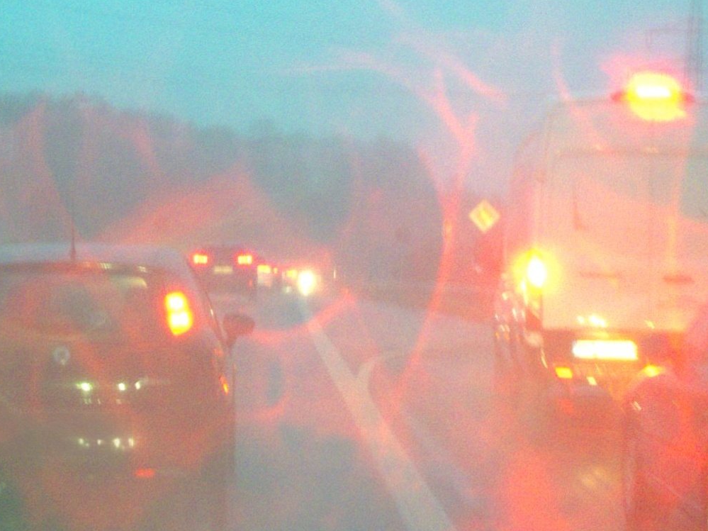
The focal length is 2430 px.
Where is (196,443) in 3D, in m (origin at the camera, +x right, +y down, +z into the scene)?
(-0.72, 0.81, 11.05)

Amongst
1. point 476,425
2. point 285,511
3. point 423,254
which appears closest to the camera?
point 285,511

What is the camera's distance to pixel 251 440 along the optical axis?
11.1 m

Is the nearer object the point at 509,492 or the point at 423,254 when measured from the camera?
the point at 509,492

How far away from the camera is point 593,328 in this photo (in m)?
19.0

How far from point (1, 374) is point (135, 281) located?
0.85 m

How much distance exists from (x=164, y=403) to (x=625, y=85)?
347 inches

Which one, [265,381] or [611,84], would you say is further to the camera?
[611,84]

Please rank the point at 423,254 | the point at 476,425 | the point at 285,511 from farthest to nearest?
the point at 423,254 → the point at 476,425 → the point at 285,511

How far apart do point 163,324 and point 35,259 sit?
0.66m

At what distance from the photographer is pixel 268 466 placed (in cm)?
1109

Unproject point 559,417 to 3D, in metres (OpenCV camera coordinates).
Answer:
(1.59, 1.16, 18.85)

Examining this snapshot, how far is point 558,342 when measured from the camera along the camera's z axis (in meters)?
19.0

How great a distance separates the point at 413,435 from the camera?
18.4 meters

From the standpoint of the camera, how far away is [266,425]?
11.3 metres

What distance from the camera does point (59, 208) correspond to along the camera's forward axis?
11.0 m

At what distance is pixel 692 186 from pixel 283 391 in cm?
852

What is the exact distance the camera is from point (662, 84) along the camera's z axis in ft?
62.6

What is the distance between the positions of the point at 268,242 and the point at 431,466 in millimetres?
44782

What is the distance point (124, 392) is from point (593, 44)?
8743 millimetres

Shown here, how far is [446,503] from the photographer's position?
13570mm

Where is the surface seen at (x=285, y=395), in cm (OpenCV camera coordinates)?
(-31, 59, 1103)

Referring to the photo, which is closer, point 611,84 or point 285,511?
point 285,511
